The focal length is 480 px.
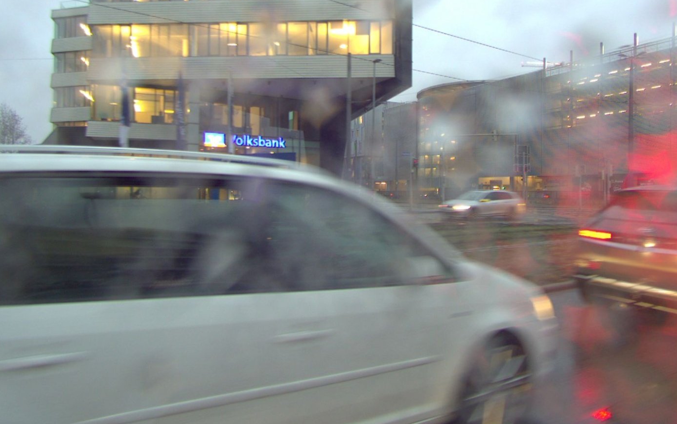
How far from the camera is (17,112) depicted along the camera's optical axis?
6.32 feet

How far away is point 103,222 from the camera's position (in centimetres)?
199

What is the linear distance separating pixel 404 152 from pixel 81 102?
3880 cm

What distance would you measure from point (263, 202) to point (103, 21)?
101 cm

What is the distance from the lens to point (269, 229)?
2.27m

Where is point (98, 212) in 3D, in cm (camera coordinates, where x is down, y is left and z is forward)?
(0, 100, 200)

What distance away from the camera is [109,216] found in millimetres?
1992

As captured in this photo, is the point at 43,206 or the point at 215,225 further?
the point at 215,225

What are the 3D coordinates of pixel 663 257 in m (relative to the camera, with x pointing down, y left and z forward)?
(0.45, -3.38, 5.11)

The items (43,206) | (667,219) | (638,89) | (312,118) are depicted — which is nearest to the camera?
(43,206)

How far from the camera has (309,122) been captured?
42311 millimetres

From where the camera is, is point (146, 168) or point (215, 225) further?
point (215, 225)

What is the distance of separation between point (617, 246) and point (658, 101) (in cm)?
8070

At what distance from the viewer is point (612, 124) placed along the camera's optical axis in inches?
3044

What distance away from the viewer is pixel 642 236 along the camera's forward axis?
5258 millimetres

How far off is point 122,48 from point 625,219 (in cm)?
541

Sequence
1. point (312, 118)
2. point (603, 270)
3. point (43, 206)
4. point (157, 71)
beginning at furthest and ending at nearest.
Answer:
point (312, 118), point (157, 71), point (603, 270), point (43, 206)

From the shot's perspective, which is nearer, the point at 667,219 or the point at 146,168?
the point at 146,168

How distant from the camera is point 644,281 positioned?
5.24m

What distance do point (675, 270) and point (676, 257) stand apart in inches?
5.2

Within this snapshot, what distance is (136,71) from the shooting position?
3181 centimetres

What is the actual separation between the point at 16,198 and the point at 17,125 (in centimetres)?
28

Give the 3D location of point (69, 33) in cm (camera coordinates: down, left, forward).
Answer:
(-72, 113, 196)
